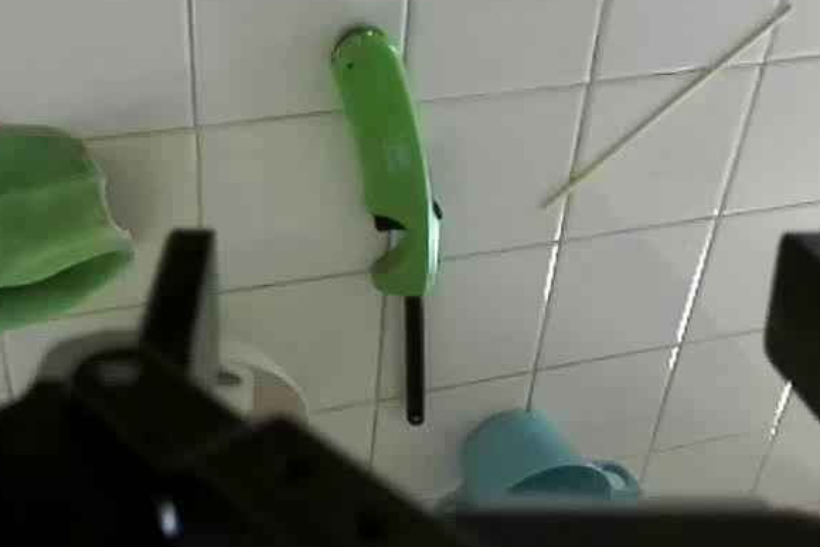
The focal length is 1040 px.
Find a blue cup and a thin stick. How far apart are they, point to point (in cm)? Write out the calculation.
Blue cup: at (520, 462), depth ~ 68.0 cm
Thin stick: at (785, 9), depth ~ 59.0 cm
Offset in the image plane ~ 31.3 cm
Depth offset = 68.0 - 59.0 = 9.0 cm
Straight-line distance = sqrt(offset in the image plane**2 + depth offset**2) = sqrt(31.3**2 + 9.0**2) = 32.6 cm
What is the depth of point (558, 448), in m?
0.693
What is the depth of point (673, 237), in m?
0.666
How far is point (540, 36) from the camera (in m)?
0.556
